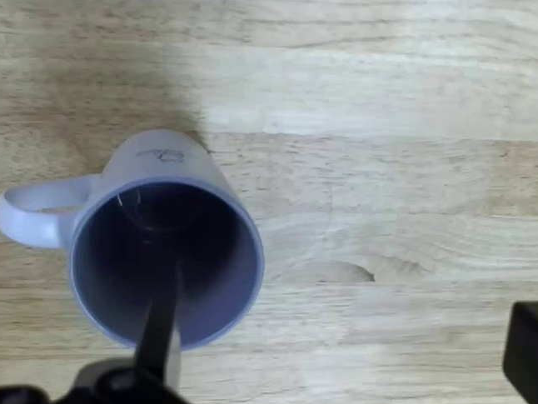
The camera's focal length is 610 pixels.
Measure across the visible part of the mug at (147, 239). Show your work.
Physical size ≈ 8.1 cm
Edges: (72, 290), (230, 185)
Size in the image = √((230 − 72)² + (290 − 185)²) = 190 px
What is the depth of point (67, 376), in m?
0.428
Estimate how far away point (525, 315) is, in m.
0.153
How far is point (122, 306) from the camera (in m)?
0.294
